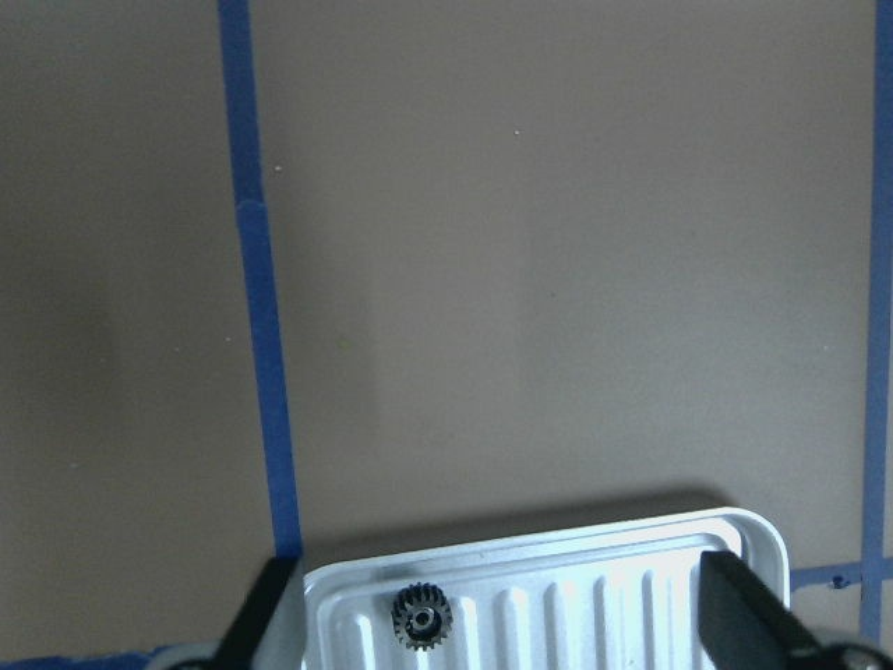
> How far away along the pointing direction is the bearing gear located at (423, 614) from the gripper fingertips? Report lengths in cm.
7.3 cm.
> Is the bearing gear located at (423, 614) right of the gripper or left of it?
Left.
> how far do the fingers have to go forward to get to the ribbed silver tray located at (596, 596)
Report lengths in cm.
8.9 cm.
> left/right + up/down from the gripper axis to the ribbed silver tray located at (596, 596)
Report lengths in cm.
Right 4.5 cm, down 5.4 cm.
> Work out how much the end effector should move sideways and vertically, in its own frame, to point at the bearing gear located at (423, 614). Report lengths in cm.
Left 2.2 cm, down 5.2 cm.
